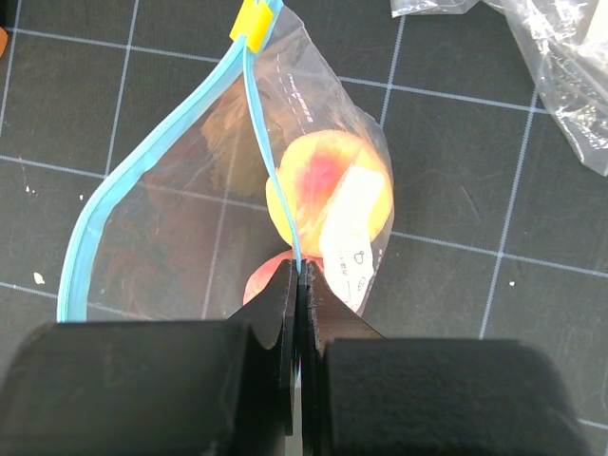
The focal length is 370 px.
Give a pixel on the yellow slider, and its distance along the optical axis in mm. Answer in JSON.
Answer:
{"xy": [255, 23], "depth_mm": 118}

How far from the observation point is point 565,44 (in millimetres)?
241

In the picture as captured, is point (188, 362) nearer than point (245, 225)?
Yes

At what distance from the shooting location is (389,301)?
0.28m

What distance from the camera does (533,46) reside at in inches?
9.81

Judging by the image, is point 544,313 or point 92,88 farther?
point 92,88

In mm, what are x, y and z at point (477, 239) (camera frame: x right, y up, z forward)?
(127, -9, 274)

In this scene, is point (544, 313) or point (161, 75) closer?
point (544, 313)

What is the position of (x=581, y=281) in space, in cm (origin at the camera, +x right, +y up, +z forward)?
(20.0, -3.9, 26.6)

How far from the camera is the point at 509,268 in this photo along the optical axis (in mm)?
272

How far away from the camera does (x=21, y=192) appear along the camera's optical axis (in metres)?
0.32

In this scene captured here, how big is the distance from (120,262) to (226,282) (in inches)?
3.79

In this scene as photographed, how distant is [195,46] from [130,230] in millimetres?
159

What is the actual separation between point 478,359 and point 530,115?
0.29m

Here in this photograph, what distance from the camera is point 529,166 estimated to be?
0.880ft

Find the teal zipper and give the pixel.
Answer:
[90,229]

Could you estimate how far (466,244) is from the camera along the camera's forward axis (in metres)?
0.28

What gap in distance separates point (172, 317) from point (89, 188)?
128mm

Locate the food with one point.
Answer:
(328, 195)

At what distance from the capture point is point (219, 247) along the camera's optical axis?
0.976ft
